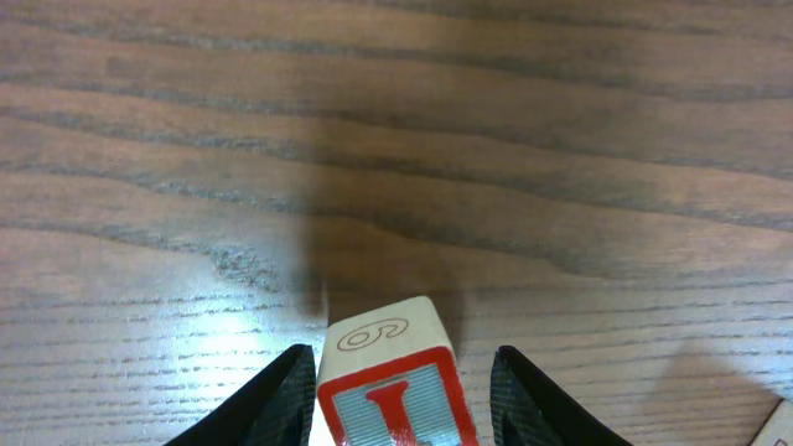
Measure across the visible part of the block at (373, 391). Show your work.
Real span ≈ 2.9 cm
Edge pixels: (322, 406), (456, 368)
Apparent span = √((456 - 322)² + (406 - 368)²) = 139 px
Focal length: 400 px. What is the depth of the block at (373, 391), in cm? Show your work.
Depth = focal length × real span / apparent span = 400 × 2.9 / 139 = 8.3 cm
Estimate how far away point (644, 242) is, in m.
0.12
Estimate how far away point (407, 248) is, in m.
0.11
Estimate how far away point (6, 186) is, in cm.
9.9
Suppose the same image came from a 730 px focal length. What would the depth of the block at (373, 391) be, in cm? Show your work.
Depth = focal length × real span / apparent span = 730 × 2.9 / 139 = 15.2 cm
